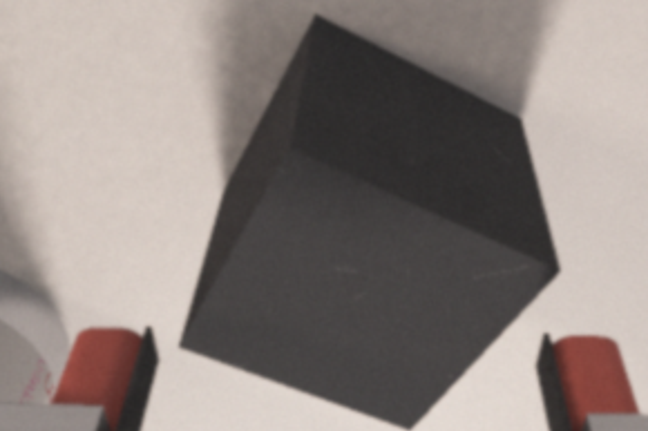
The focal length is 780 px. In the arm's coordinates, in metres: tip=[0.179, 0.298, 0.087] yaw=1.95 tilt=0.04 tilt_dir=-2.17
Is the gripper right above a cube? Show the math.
Cube: at (372, 233)
Where the gripper would land: (349, 308)
Offset right in the picture ~ 0.004 m
Offset up in the picture ~ 0.019 m
Picture right, in the arm's axes = (cos(yaw), sin(yaw)) = (cos(1.95), sin(1.95)) = (-0.370, 0.929)
Picture up, in the arm's axes = (-sin(yaw), cos(yaw)) = (-0.929, -0.370)
Move = offset right * picture right + offset up * picture up = 0.004 * (-0.370, 0.929) + 0.019 * (-0.929, -0.370) = (-0.019, -0.003) m
Target = tip + move = (0.179, 0.298) + (-0.019, -0.003) = (0.160, 0.295) m
Length of the move = sqrt((-0.019)**2 + (-0.003)**2) = 0.019 m
Lined up (within 0.02 m)? 0.019 < 0.02, so yes
